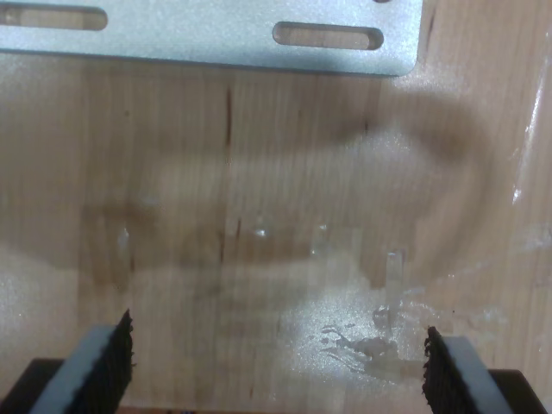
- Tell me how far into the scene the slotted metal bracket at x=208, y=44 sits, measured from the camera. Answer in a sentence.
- By my estimate, the slotted metal bracket at x=208, y=44 is 14.4 cm from the camera.
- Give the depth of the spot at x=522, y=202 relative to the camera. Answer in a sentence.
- In camera coordinates, the spot at x=522, y=202 has a depth of 17.1 cm.
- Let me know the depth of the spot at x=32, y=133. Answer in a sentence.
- Measured from the camera, the spot at x=32, y=133 is 15.6 cm away.
